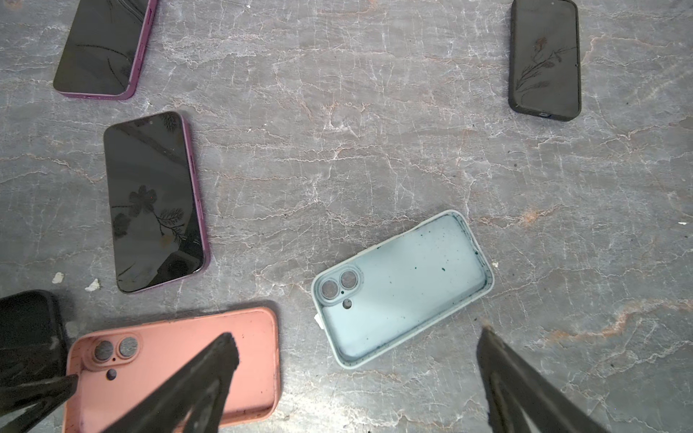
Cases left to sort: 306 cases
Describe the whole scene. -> A grey stone-like surface with pale veins fills the view, seen from above. Dark-screened phones lie at the upper left and upper right, while a pale blue case sits near the middle and a pink one at the lower left. Blurred dark gripper fingers show at the bottom, and a black object is partly visible at the left edge.
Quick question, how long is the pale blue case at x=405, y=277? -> about 15.4 cm
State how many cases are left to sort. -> There are 306 cases left to sort.
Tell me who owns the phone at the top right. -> I can't tell from the photo who owns it.
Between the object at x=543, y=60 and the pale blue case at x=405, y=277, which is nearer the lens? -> the pale blue case
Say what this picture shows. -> Several phones and phone cases lie on a grey, marbled surface, with dark gripper fingers reaching in from the bottom edge.
